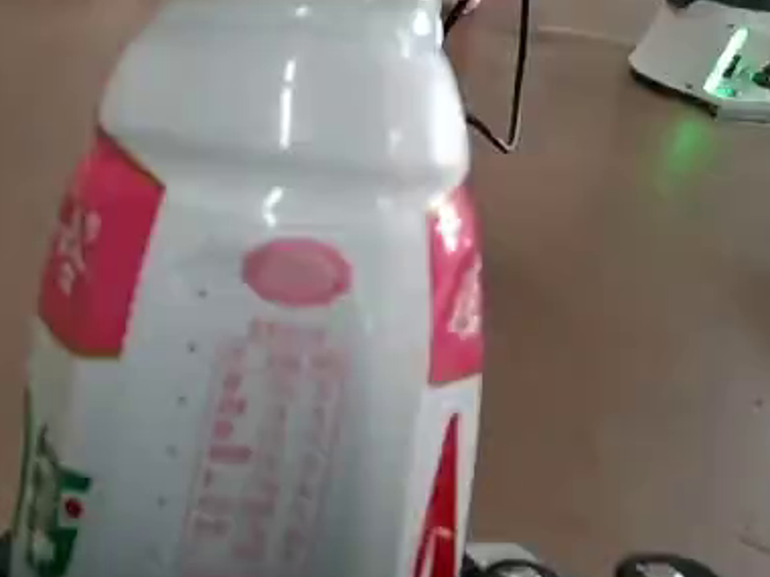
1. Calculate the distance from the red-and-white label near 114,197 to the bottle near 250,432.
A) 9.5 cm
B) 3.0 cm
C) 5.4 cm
B
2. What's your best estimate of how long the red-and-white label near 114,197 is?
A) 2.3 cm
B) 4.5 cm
A
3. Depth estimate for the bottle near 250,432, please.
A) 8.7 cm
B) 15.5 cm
A
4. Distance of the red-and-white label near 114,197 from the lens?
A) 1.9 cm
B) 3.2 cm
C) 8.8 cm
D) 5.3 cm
C
